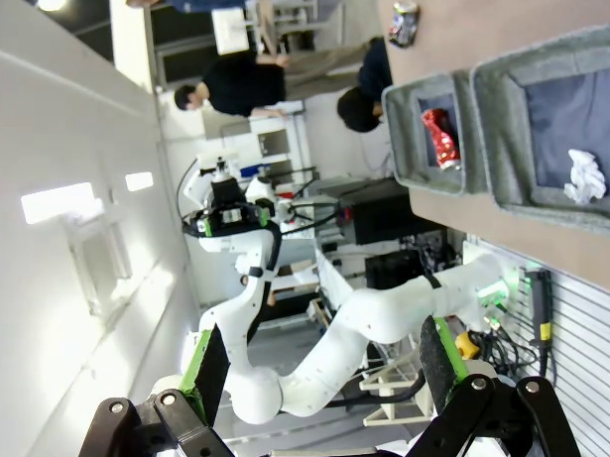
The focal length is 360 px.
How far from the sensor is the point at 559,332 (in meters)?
0.628

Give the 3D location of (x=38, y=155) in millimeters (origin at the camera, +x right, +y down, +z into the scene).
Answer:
(-1949, -551, 2114)

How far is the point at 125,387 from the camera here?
2.595 metres

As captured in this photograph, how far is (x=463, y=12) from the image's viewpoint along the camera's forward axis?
53.6cm

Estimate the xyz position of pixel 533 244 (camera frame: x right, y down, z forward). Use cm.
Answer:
(37.9, 2.4, 52.1)

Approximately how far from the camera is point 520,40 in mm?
430

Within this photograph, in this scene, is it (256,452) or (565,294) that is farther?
(256,452)

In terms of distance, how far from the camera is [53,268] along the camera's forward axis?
6.816 ft

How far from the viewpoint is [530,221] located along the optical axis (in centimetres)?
52.0

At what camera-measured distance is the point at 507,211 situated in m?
0.471

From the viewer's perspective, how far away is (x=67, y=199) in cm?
246.6

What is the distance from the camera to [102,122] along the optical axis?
3.374 m

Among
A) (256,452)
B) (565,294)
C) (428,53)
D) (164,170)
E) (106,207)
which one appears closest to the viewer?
(565,294)

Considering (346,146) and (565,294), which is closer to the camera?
(565,294)

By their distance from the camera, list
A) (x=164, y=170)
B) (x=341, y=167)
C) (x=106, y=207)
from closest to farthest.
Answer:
(x=106, y=207) → (x=341, y=167) → (x=164, y=170)

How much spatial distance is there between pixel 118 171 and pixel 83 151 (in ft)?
2.484

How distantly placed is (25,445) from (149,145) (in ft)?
14.722

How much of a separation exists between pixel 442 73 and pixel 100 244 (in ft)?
10.364

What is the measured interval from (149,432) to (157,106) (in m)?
6.137

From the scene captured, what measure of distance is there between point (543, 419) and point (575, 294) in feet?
2.279

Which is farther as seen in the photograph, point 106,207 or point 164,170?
point 164,170

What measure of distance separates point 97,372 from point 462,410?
2876 millimetres

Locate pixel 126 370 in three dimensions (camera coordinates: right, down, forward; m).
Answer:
(-1.543, 1.220, 2.715)
